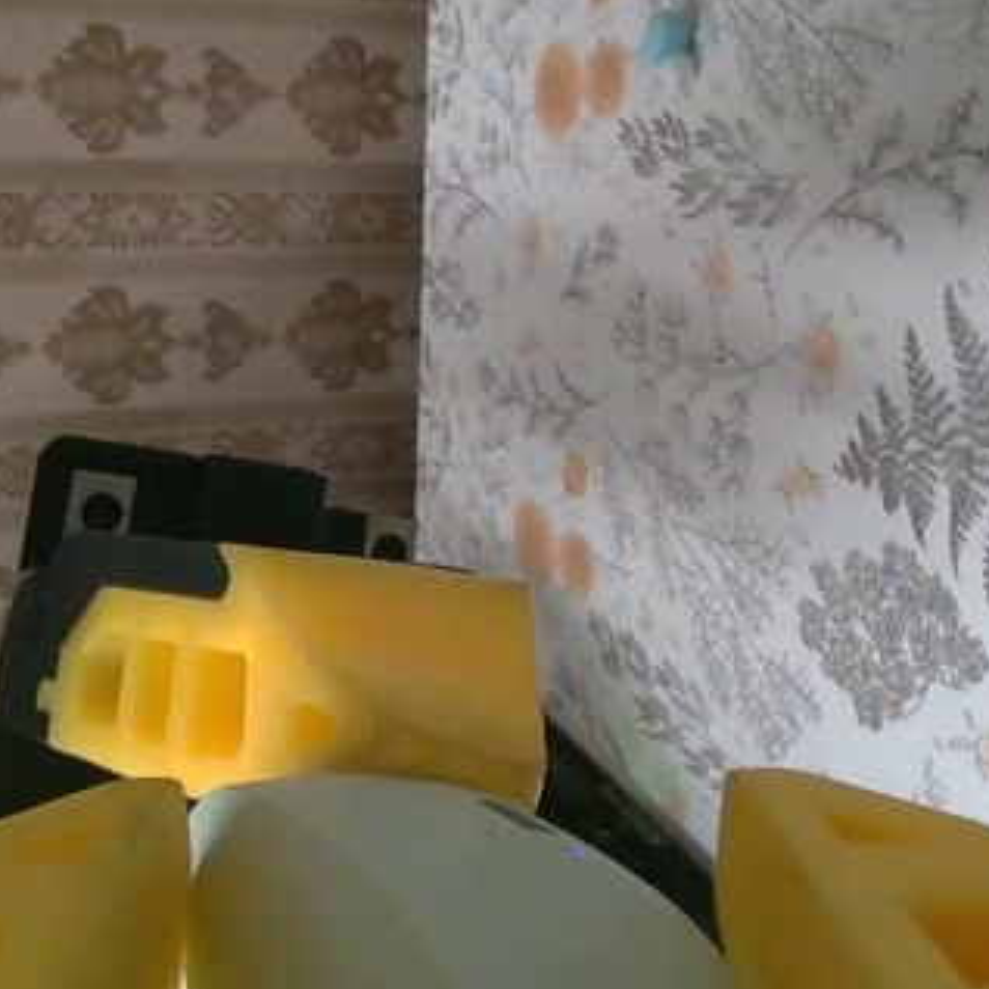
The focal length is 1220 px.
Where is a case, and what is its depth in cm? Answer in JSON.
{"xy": [440, 956], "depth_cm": 7.5}
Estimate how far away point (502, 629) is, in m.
0.121
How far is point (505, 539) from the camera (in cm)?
58.8
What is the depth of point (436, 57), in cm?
63.2
